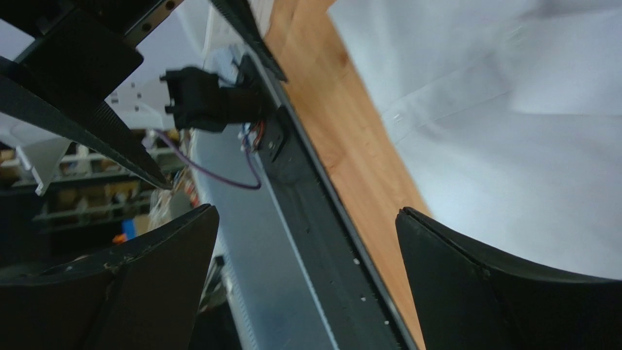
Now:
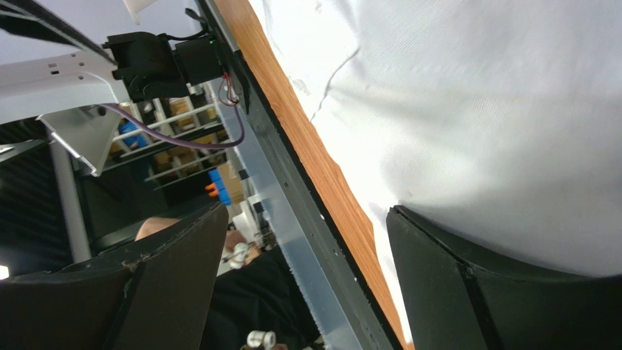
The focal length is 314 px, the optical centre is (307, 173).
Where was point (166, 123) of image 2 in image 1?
[88, 160]
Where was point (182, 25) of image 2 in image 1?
hidden
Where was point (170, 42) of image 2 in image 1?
[219, 83]
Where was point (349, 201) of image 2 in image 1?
hidden
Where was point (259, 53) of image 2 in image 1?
[329, 112]
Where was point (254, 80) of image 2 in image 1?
[298, 134]
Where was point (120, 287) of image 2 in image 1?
on the gripper
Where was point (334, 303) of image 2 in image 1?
out of view
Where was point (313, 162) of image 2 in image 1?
[369, 209]
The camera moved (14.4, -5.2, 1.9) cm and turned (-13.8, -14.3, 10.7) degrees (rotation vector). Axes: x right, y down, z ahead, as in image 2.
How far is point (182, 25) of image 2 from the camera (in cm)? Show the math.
Same point in image 1: hidden, so can't triangulate
Depth ≈ 55.5 cm
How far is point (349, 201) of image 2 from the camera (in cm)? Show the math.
Same point in image 1: hidden, so can't triangulate
Depth ≈ 24.6 cm
